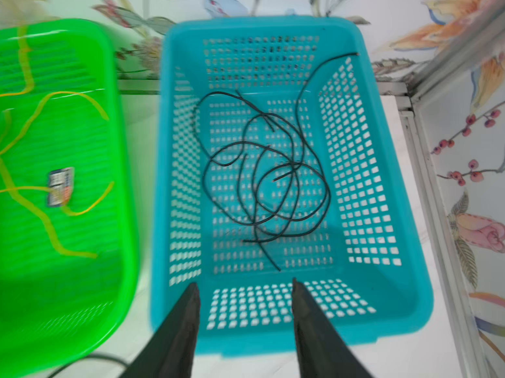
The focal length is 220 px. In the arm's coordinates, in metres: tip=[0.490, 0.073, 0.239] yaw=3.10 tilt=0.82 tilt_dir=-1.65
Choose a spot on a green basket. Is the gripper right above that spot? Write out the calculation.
Green basket: pixel (32, 305)
Spot straight below the gripper: (240, 274)
Error right in the image ≈ -0.265 m
Error up in the image ≈ -0.037 m
Image right, in the arm's axes = (cos(yaw), sin(yaw)) = (cos(3.10), sin(3.10)) = (-0.999, 0.042)
Image up, in the arm's axes = (-sin(yaw), cos(yaw)) = (-0.042, -0.999)
Move = error right · image right + error up · image up = -0.265 · (-0.999, 0.042) + (-0.037) · (-0.042, -0.999) = (0.266, 0.026) m
Goal = tip + move = (0.490, 0.073) + (0.266, 0.026) = (0.756, 0.099) m
Length of the move = √(0.266² + 0.026²) = 0.267 m
Lined up (within 0.02 m)? 0.267 ≥ 0.02, so no
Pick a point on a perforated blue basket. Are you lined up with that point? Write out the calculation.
Perforated blue basket: pixel (359, 265)
Spot straight below the gripper: (240, 274)
Error right in the image ≈ 0.152 m
Error up in the image ≈ 0.012 m
Image right, in the arm's axes = (cos(yaw), sin(yaw)) = (cos(3.10), sin(3.10)) = (-0.999, 0.042)
Image up, in the arm's axes = (-sin(yaw), cos(yaw)) = (-0.042, -0.999)
Move = error right · image right + error up · image up = 0.152 · (-0.999, 0.042) + 0.012 · (-0.042, -0.999) = (-0.152, -0.006) m
Goal = tip + move = (0.490, 0.073) + (-0.152, -0.006) = (0.338, 0.067) m
Length of the move = √((-0.152)² + (-0.006)²) = 0.152 m
Lined up (within 0.02 m)? 0.152 ≥ 0.02, so no
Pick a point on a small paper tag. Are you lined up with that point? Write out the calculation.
Small paper tag: pixel (60, 177)
Spot straight below the gripper: (240, 274)
Error right in the image ≈ -0.268 m
Error up in the image ≈ 0.122 m
Image right, in the arm's axes = (cos(yaw), sin(yaw)) = (cos(3.10), sin(3.10)) = (-0.999, 0.042)
Image up, in the arm's axes = (-sin(yaw), cos(yaw)) = (-0.042, -0.999)
Move = error right · image right + error up · image up = -0.268 · (-0.999, 0.042) + 0.122 · (-0.042, -0.999) = (0.263, -0.133) m
Goal = tip + move = (0.490, 0.073) + (0.263, -0.133) = (0.753, -0.060) m
Length of the move = √(0.263² + (-0.133)²) = 0.295 m
Lined up (within 0.02 m)? 0.295 ≥ 0.02, so no
